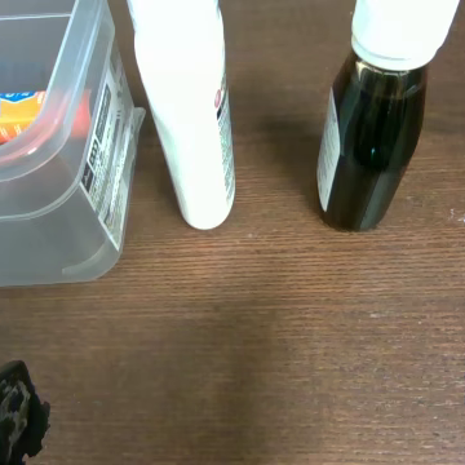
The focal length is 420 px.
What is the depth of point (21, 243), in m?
0.17
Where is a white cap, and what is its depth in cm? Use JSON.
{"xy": [401, 26], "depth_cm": 12.6}
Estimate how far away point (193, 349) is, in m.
0.19
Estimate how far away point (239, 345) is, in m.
0.19
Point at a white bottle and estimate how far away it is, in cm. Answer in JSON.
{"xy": [177, 25], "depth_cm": 12.7}
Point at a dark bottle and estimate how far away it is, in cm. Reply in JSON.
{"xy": [379, 89], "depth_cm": 14.5}
